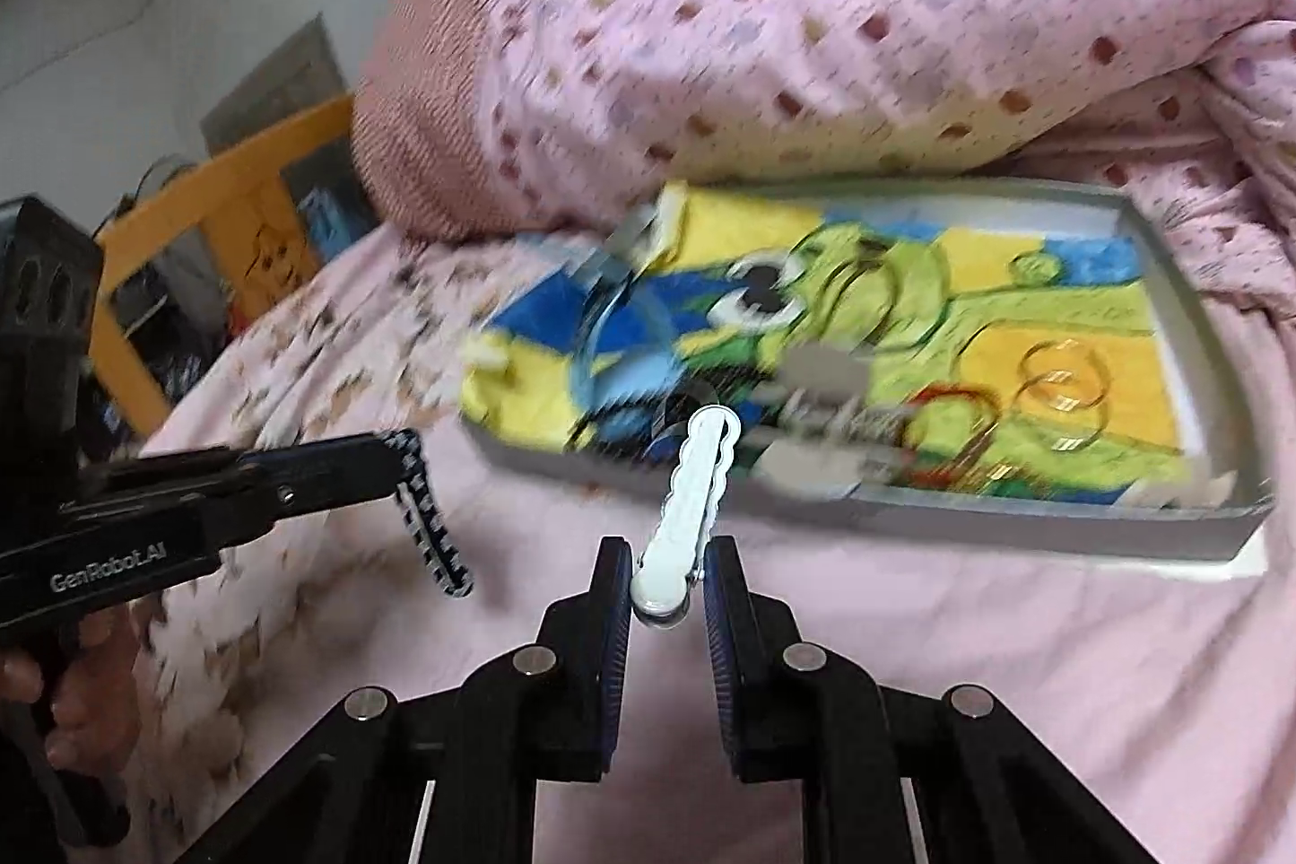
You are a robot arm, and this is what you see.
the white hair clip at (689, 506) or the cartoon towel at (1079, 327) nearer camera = white hair clip
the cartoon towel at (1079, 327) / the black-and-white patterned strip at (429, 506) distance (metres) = 0.30
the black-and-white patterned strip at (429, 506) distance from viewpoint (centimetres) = 16
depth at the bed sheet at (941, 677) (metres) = 0.14
